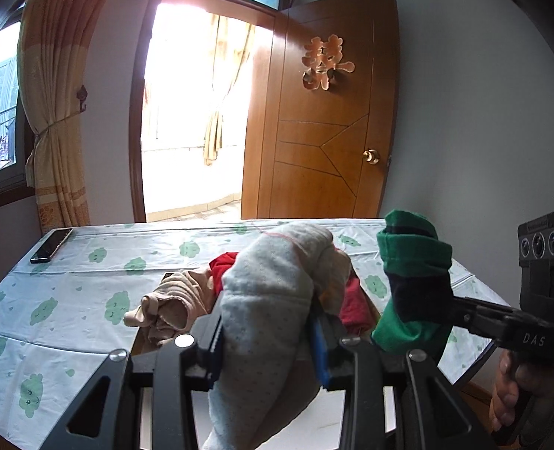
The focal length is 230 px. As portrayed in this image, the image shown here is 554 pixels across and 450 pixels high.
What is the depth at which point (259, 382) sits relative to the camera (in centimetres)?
7.8

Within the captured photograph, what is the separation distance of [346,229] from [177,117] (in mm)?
2637

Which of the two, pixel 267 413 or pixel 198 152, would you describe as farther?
pixel 198 152

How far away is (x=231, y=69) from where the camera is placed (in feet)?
7.99

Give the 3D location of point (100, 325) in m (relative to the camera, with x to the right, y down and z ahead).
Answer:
(-0.235, 0.129, 0.215)

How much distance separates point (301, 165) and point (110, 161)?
0.96m

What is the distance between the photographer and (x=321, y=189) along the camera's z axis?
3.747ft

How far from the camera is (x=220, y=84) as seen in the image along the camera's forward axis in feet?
8.17

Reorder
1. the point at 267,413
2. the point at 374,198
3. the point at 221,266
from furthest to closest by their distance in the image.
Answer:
the point at 374,198 → the point at 221,266 → the point at 267,413

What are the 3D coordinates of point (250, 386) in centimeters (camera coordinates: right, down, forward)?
(-1.0, 6.6, 7.7)

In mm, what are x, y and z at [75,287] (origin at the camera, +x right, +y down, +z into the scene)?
(-338, 99, 260)

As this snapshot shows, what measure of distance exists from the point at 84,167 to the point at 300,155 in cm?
107.4

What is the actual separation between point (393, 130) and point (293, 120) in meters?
0.54

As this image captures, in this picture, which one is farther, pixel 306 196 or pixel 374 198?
pixel 306 196

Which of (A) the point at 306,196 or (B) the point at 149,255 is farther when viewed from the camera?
(A) the point at 306,196

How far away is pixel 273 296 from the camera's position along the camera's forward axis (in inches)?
3.54

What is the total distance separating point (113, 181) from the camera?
853 mm

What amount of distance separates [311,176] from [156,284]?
0.99 m

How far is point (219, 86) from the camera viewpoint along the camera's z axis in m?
2.50

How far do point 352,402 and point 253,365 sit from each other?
0.04m

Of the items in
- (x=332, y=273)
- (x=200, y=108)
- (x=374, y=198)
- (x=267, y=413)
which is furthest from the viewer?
(x=200, y=108)

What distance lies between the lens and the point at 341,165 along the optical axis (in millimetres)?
1030

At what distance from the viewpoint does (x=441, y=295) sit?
0.424ft
